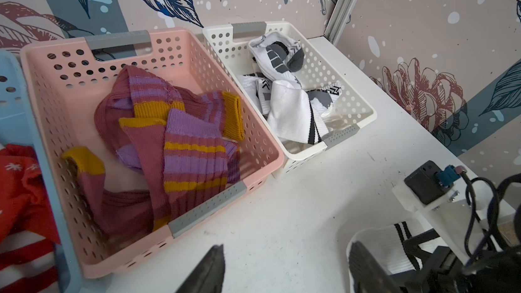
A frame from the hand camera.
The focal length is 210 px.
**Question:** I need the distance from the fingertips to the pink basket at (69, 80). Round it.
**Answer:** 0.40 metres

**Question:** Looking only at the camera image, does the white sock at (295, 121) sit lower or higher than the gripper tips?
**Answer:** higher

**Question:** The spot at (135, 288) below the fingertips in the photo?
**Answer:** yes

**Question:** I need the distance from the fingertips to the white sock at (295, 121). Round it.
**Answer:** 0.22 metres

